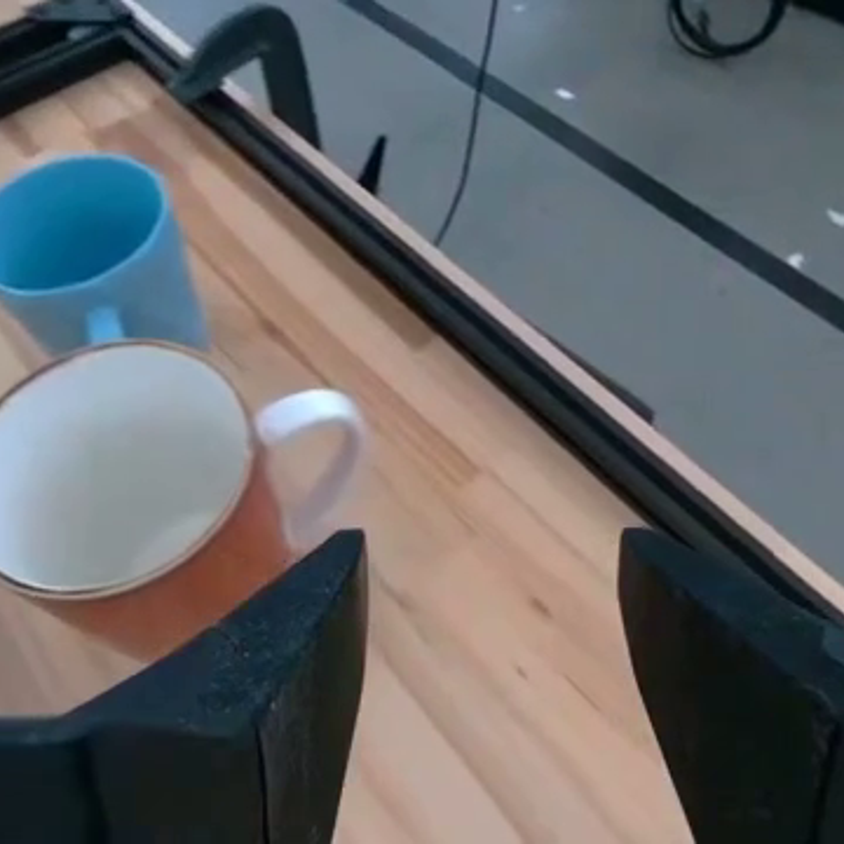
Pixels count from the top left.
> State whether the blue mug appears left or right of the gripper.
left
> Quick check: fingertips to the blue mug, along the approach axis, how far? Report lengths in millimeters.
about 290 mm
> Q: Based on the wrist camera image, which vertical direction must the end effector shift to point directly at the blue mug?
up
